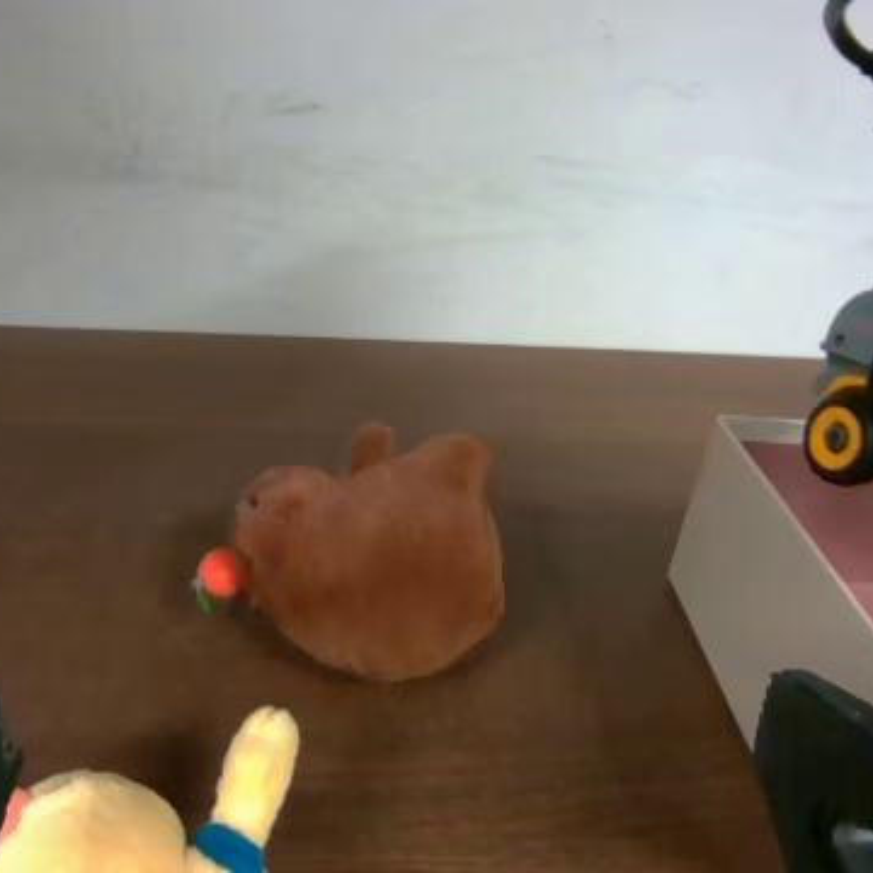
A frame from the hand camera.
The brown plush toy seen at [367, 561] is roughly 0.110 metres across.
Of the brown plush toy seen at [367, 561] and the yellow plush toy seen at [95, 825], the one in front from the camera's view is the yellow plush toy.
